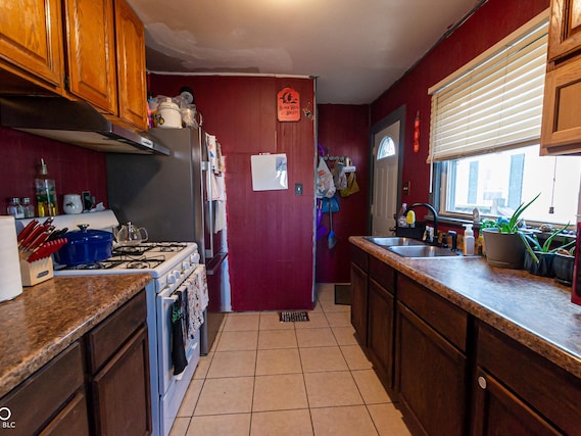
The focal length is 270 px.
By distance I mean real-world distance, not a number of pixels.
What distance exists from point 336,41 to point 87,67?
1629 millimetres

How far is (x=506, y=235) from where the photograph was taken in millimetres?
1248

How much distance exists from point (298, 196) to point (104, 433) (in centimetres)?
220

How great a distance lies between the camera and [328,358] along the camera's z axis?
6.79 ft

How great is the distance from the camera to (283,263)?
2836 millimetres

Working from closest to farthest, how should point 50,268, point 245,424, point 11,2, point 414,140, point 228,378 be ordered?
point 11,2 < point 50,268 < point 245,424 < point 228,378 < point 414,140

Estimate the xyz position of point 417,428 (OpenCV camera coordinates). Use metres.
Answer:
(0.65, 1.07, 1.38)

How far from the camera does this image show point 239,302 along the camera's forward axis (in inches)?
112

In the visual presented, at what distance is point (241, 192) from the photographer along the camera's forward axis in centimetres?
277

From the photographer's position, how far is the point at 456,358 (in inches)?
39.3

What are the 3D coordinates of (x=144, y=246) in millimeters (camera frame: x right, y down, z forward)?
(-979, 192, 1858)

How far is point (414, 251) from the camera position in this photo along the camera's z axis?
6.52 feet

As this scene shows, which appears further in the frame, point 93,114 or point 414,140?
point 414,140

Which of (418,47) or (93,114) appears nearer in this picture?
(93,114)

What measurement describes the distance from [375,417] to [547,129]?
1624mm

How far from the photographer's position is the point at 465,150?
1.79 m

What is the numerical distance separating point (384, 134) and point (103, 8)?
2.63 meters

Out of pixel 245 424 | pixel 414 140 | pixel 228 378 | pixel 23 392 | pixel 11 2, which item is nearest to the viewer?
pixel 23 392

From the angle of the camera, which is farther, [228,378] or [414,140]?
[414,140]

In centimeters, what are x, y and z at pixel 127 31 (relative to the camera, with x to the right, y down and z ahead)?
(-101, -115, 171)

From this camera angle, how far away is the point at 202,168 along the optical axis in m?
2.01

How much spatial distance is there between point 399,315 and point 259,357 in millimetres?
1167

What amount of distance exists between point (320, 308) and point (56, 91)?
266 centimetres
